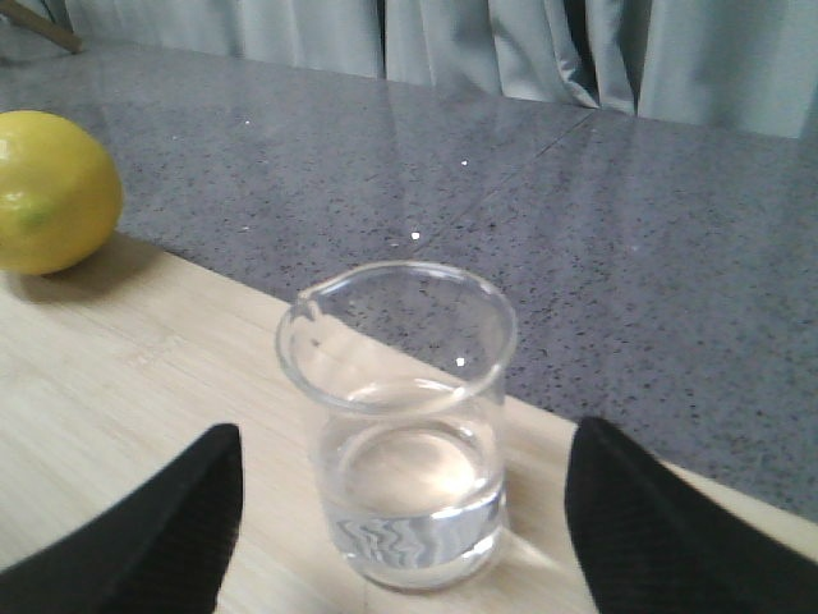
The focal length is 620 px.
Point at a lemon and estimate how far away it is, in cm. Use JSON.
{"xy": [60, 188], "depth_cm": 22.8}
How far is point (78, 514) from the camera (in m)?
0.165
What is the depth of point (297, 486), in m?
0.169
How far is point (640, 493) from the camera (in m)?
0.088
